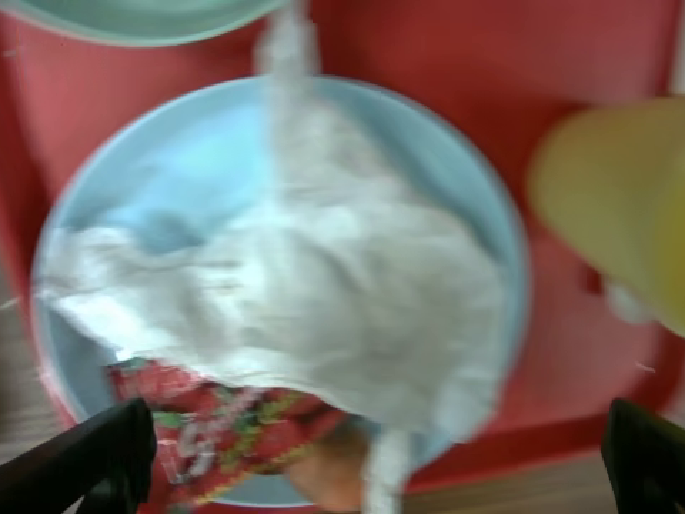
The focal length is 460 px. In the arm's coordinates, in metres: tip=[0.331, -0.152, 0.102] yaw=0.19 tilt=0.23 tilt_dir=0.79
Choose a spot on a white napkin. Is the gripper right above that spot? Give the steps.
White napkin: at (334, 300)
Spot straight below the gripper: (337, 283)
Gap right in the image ≈ -0.002 m
Gap up in the image ≈ -0.006 m
Image right, in the arm's axes = (cos(yaw), sin(yaw)) = (cos(0.19), sin(0.19)) = (0.982, 0.189)
Image up, in the arm's axes = (-sin(yaw), cos(yaw)) = (-0.189, 0.982)
Move = gap right * image right + gap up * image up = -0.002 * (0.982, 0.189) + (-0.006) * (-0.189, 0.982) = (-0.001, -0.006) m
Goal = tip + move = (0.331, -0.152) + (-0.001, -0.006) = (0.330, -0.158) m
Length of the move = sqrt((-0.001)^2 + (-0.006)^2) = 0.006 m
Lined up (within 0.02 m)? 0.006 < 0.02, so yes
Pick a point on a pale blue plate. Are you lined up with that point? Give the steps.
Pale blue plate: at (173, 177)
Spot straight below the gripper: (337, 283)
Gap right in the image ≈ -0.056 m
Gap up in the image ≈ 0.036 m
Image right, in the arm's axes = (cos(yaw), sin(yaw)) = (cos(0.19), sin(0.19)) = (0.982, 0.189)
Image up, in the arm's axes = (-sin(yaw), cos(yaw)) = (-0.189, 0.982)
Move = gap right * image right + gap up * image up = -0.056 * (0.982, 0.189) + 0.036 * (-0.189, 0.982) = (-0.062, 0.025) m
Goal = tip + move = (0.331, -0.152) + (-0.062, 0.025) = (0.269, -0.127) m
Length of the move = sqrt((-0.062)^2 + 0.025^2) = 0.067 m
Lined up (within 0.02 m)? 0.067 >= 0.02, so no
